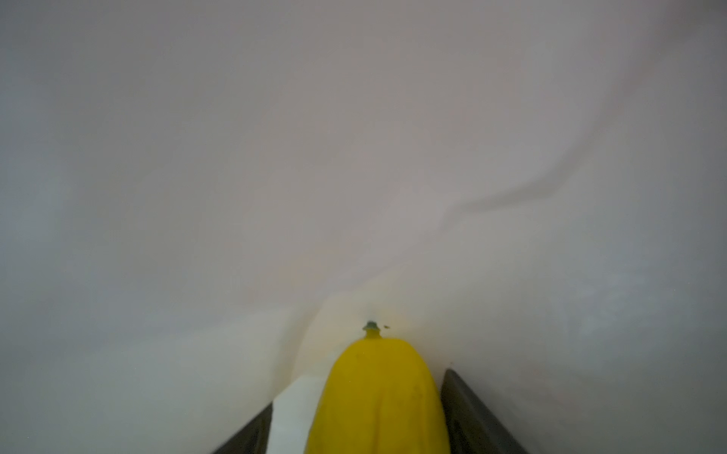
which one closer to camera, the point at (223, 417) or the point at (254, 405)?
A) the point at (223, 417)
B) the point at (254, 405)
B

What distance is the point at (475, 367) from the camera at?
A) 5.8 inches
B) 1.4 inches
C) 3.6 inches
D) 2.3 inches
C

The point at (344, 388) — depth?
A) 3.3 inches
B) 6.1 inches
A

